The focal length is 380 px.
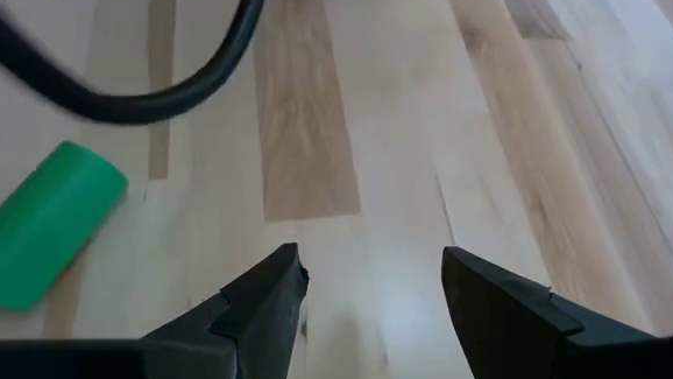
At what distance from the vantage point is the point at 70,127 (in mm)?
183

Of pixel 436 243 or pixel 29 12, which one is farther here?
pixel 29 12

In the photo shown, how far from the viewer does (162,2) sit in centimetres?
22.6

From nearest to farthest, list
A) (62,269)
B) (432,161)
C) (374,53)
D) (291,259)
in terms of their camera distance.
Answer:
(291,259) → (62,269) → (432,161) → (374,53)

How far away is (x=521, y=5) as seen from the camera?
271 mm

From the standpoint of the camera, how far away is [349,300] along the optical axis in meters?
0.17

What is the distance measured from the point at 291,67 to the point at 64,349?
201 mm

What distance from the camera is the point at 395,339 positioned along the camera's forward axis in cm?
16.0

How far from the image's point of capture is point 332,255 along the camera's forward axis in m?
0.17

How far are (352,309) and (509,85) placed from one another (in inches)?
6.65

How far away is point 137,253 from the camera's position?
0.16m

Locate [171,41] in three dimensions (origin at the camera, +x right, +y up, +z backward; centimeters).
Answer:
(-9.2, 8.3, -21.4)

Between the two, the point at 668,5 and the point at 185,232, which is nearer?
the point at 185,232

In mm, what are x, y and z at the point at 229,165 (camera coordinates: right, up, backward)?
(-52, 12, -185)

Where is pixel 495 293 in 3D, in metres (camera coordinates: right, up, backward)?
(0.033, -0.021, -0.078)

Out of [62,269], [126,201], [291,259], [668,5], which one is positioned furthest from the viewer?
[668,5]

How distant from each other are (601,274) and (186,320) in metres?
0.20

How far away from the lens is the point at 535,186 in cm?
20.4

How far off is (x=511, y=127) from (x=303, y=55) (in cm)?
12.8

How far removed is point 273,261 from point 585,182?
195 mm

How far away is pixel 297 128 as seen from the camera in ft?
0.66

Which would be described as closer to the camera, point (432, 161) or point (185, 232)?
point (185, 232)

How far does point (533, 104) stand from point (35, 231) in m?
0.26
